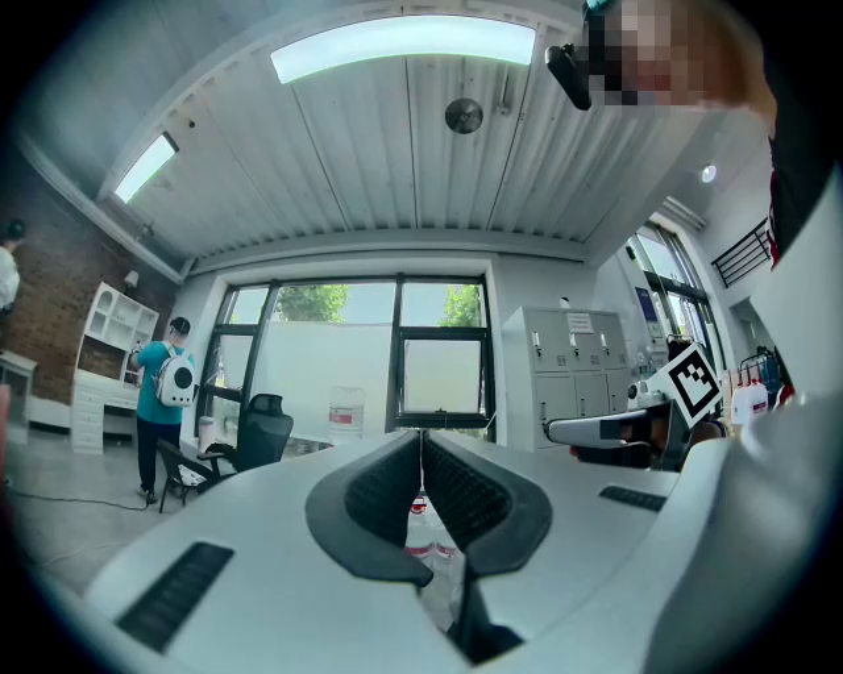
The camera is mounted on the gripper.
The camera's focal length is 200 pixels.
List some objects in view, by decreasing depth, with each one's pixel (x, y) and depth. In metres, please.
- black chair: [264, 431], 1.377 m
- clear plastic bottle: [347, 406], 1.315 m
- grey metal locker: [547, 329], 1.312 m
- white shelf cabinet: [560, 363], 1.233 m
- grey metal locker: [555, 395], 1.168 m
- grey metal locker: [592, 399], 1.147 m

